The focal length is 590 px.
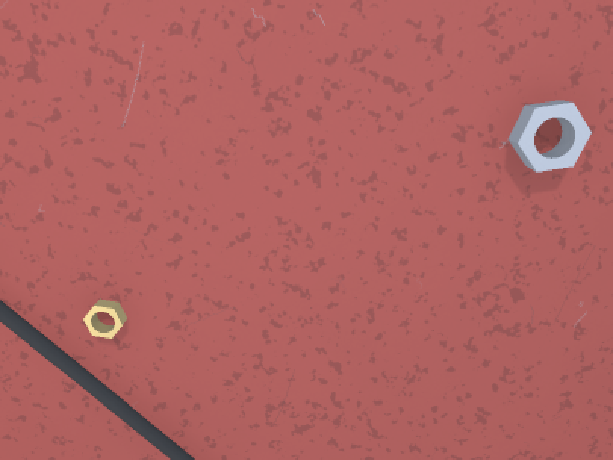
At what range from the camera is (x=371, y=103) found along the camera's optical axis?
0.156m

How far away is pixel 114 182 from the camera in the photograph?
6.40 inches

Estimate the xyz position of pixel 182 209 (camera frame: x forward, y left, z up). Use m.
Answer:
(0.164, 0.034, 0.005)

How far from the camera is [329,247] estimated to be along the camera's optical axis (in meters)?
0.167

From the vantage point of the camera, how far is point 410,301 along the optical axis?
171 mm

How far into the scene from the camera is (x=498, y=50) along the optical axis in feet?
0.499

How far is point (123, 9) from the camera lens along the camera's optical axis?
0.495 ft

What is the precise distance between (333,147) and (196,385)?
0.273ft

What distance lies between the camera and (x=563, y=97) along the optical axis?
155mm

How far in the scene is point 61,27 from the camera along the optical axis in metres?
0.152

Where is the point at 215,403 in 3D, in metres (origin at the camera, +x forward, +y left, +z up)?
(0.181, 0.028, -0.054)
